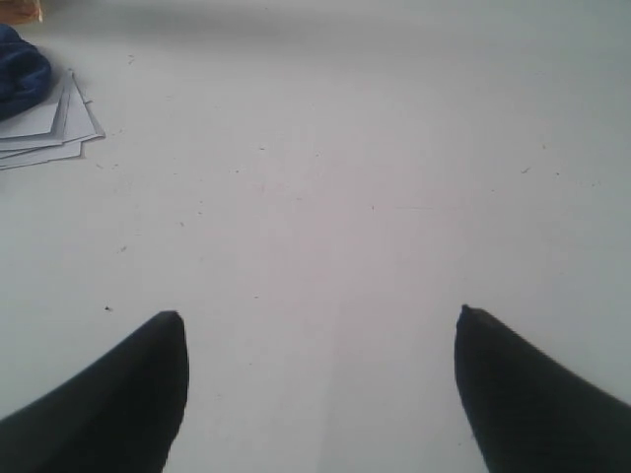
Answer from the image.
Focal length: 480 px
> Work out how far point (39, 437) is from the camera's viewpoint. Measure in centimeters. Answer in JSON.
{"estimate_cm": 6.8}
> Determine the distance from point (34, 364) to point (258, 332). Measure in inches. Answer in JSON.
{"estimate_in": 4.1}
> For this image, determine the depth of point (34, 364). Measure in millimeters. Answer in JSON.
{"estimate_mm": 230}
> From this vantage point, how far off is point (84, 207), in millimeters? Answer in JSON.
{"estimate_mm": 308}
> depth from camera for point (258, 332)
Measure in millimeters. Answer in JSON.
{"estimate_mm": 249}
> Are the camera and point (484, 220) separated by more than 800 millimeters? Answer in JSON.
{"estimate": false}
